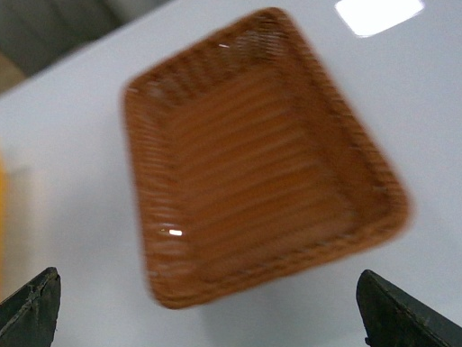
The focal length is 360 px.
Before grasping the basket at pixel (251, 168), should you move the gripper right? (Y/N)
Y
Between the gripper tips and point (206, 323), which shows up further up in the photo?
the gripper tips
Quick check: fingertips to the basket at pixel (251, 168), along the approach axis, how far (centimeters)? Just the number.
30.7
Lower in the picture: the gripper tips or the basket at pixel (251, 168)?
the gripper tips
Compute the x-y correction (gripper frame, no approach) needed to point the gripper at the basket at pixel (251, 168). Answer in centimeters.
right 7.6 and down 11.0
